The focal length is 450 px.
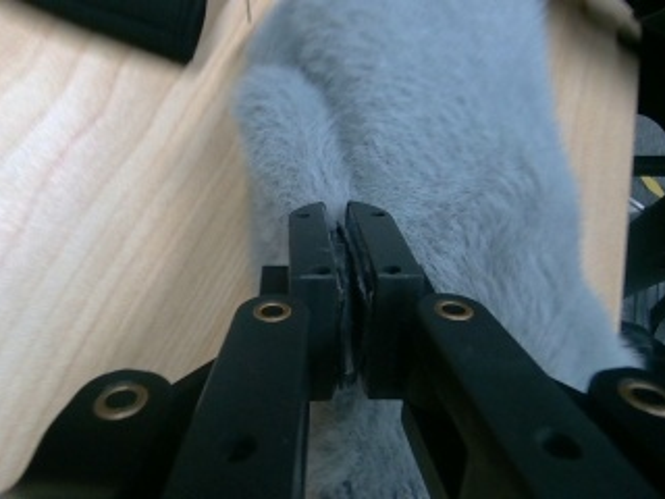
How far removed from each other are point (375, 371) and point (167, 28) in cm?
14.0

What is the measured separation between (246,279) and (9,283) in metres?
0.069

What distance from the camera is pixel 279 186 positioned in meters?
0.126

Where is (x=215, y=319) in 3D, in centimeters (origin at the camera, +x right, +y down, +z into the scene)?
(-3.7, 2.2, 14.2)

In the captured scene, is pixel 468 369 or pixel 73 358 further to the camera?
pixel 73 358

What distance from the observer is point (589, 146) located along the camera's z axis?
0.247 m

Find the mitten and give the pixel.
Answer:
[447, 125]

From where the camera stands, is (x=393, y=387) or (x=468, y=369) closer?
(x=468, y=369)

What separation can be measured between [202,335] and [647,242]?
1.369ft

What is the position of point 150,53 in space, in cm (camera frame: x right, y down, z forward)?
(-6.9, -7.4, 16.6)

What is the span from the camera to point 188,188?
153 millimetres

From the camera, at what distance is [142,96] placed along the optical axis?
15.8 centimetres

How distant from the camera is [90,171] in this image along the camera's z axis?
0.142 metres

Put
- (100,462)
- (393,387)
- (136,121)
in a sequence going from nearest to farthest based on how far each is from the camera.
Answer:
(100,462), (393,387), (136,121)

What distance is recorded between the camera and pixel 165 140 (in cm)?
15.6

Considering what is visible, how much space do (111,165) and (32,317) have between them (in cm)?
5.4

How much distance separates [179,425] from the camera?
0.060 metres

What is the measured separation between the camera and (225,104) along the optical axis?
171 mm
